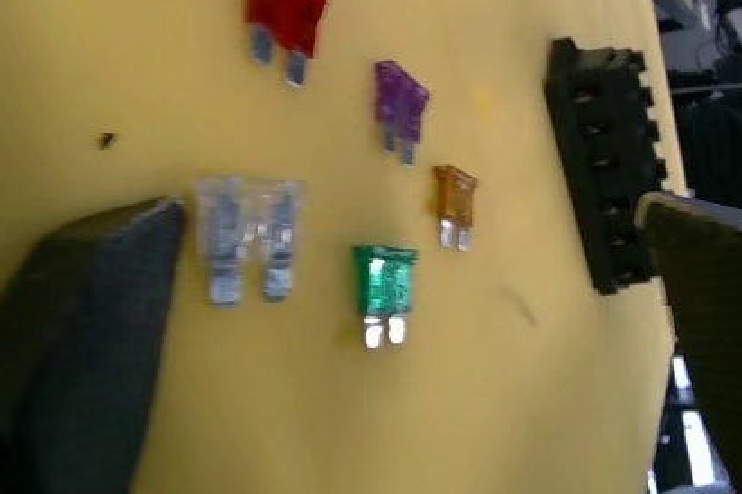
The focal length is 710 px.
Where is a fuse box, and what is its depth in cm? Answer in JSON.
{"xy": [602, 164], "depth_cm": 27.3}
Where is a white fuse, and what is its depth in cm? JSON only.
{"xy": [245, 240], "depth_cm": 11.0}
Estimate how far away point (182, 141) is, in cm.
10.3
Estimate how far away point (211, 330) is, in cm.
10.0
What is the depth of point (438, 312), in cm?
16.4
